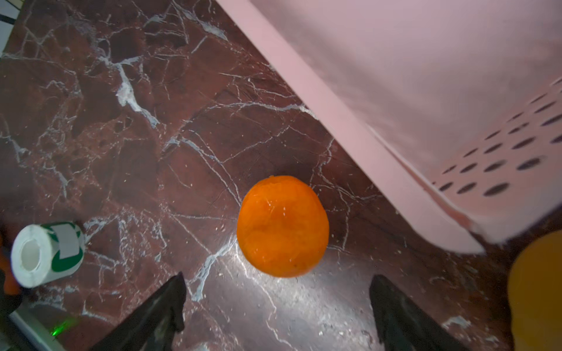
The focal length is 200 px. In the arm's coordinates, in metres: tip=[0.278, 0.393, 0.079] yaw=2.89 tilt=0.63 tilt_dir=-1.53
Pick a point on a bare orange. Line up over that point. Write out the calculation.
Bare orange: at (283, 227)
Going straight down, the gripper lands at: (285, 268)
Gap right in the picture ≈ -0.001 m
Gap up in the picture ≈ 0.023 m
Picture right, in the arm's axes = (cos(yaw), sin(yaw)) = (cos(2.89), sin(2.89)) = (-0.969, 0.249)
Picture up, in the arm's axes = (-sin(yaw), cos(yaw)) = (-0.249, -0.969)
Move = gap right * picture right + gap up * picture up = -0.001 * (-0.969, 0.249) + 0.023 * (-0.249, -0.969) = (-0.005, -0.023) m
Goal = tip + move = (0.278, 0.393) + (-0.005, -0.023) = (0.273, 0.370) m
Length of the move = sqrt((-0.005)^2 + (-0.023)^2) = 0.024 m
Lined up already (within 0.02 m)? 0.024 >= 0.02, so no
